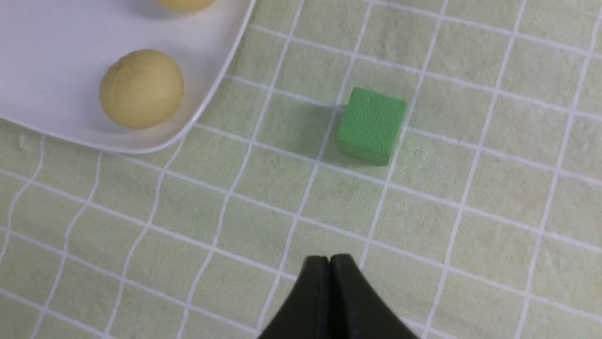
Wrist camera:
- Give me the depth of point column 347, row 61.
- About 297 mm from the camera.
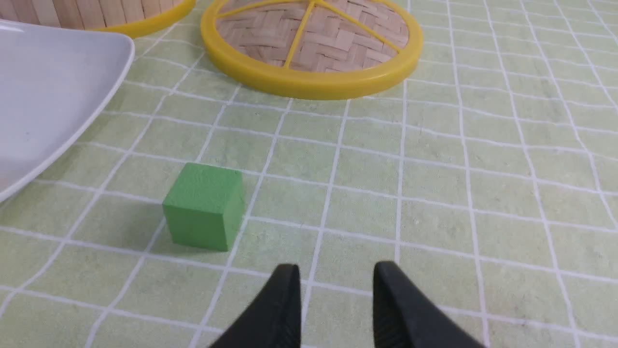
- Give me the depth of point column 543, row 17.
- About 542 mm from the camera.
